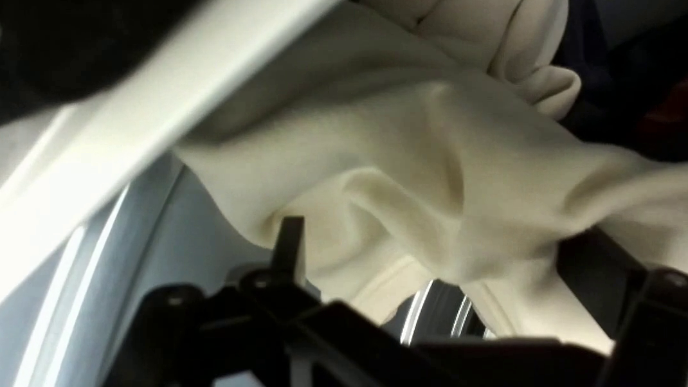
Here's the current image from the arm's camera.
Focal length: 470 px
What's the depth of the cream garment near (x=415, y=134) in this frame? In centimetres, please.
15.5 cm
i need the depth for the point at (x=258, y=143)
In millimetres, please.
165 mm
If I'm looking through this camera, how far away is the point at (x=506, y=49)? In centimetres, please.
22.8 cm
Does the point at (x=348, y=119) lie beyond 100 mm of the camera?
yes
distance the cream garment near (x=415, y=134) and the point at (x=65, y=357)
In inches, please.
8.6 in
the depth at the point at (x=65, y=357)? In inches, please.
9.7 in
